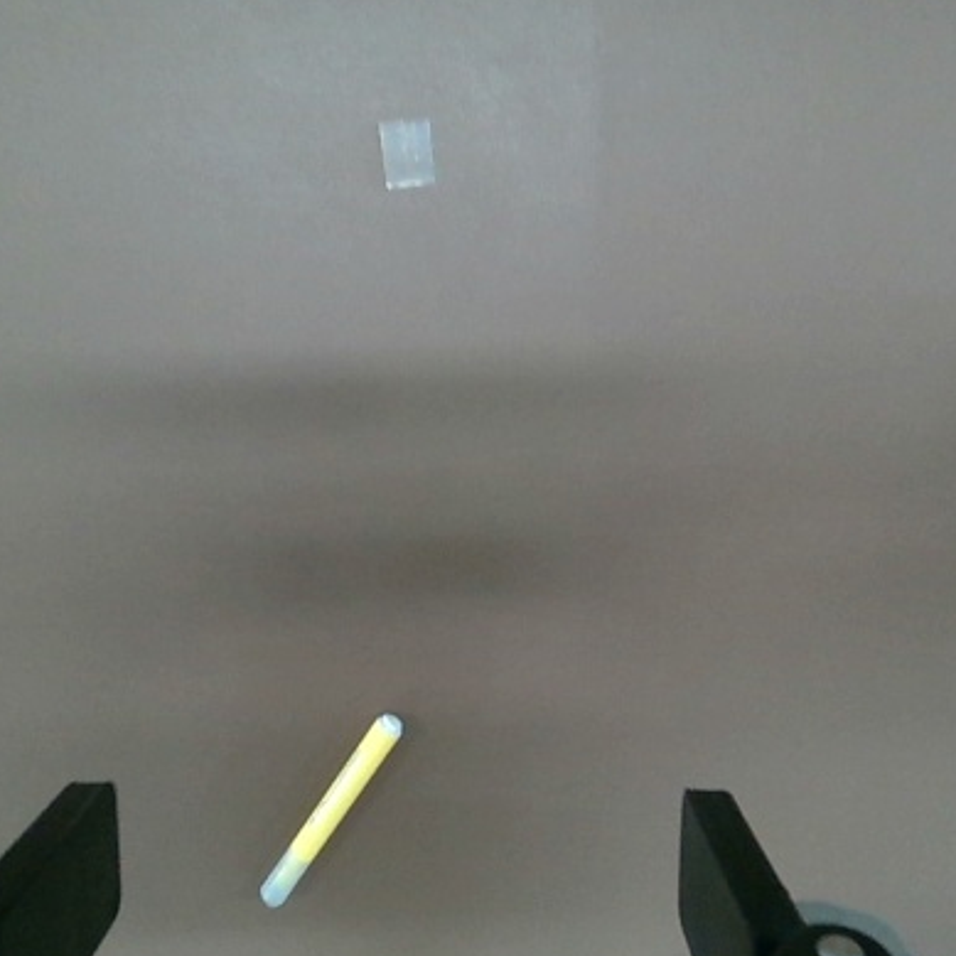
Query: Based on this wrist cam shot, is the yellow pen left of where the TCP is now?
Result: Yes.
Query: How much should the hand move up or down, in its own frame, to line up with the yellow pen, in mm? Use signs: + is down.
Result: 170
